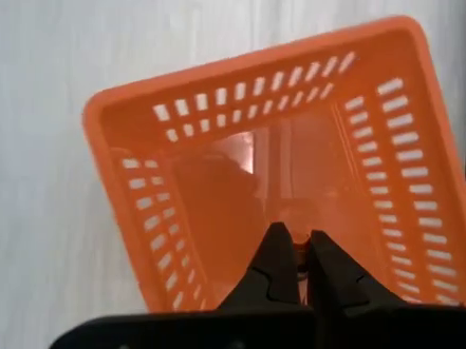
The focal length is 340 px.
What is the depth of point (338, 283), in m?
0.070
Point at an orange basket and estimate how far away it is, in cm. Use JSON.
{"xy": [292, 134], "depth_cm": 15.7}
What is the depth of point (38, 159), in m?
0.144
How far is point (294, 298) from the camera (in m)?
0.065
